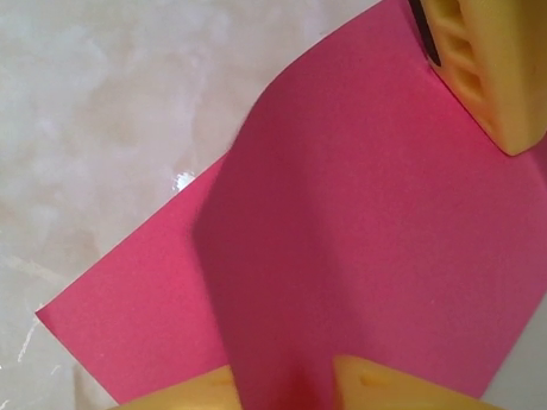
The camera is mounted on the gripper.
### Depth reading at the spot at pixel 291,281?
12.2 centimeters.

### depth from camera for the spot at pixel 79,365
11.1 centimeters.

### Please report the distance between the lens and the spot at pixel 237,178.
13.4 centimeters.

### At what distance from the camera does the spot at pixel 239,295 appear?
12.0 centimeters.

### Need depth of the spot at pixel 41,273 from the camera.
11.9 centimeters.

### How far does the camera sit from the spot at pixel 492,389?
12.0 centimeters.

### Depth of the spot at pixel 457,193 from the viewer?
13.2 centimeters.

